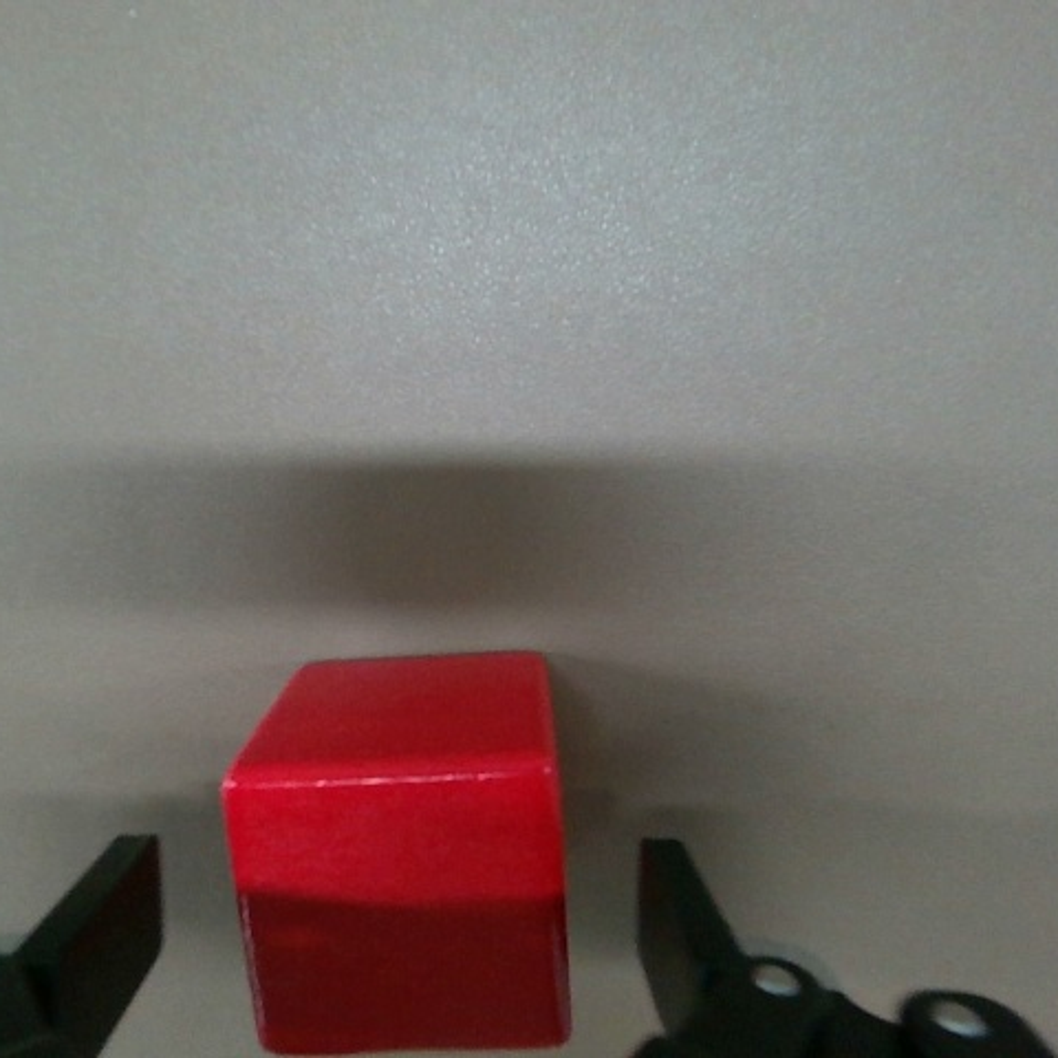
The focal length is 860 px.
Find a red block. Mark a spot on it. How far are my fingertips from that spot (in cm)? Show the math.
Where the fingertips would meet: pixel (400, 861), depth: about 16.4 cm
Red block: pixel (391, 799), depth: about 12.3 cm
Ahead = object depth - fingertip depth = 12.3 - 16.4 = -4.1 cm
Right of the fingertips: about 0.1 cm
Down from the fingertips: about -2.5 cm
Total distance = sqrt(ahead^2 + right^2 + down^2) = sqrt((-4.1)^2 + 0.1^2 + (-2.5)^2) = 4.8 cm
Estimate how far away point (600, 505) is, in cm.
16.1
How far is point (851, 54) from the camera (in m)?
0.144
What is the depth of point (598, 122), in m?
0.148
